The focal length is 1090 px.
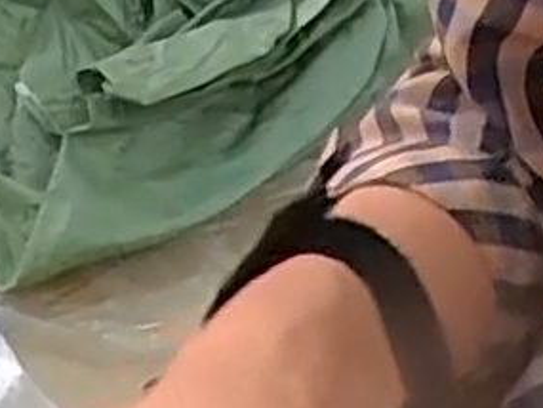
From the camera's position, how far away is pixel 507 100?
28.5cm

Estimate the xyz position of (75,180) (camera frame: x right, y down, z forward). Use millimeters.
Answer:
(-153, -18, 838)

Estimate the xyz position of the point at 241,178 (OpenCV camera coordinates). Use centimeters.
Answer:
(-2.6, -2.2, 90.6)

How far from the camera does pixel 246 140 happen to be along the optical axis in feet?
3.033

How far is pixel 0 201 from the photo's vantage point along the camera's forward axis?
86.2 centimetres

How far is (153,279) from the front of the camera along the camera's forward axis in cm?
89.0

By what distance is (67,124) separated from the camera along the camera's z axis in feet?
3.004

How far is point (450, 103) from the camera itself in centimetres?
31.8

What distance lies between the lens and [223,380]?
0.193 m

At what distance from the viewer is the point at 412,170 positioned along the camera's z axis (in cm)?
29.1

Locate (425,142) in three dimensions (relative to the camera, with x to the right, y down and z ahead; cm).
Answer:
(4.2, -1.7, 30.7)

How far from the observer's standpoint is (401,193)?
284 mm
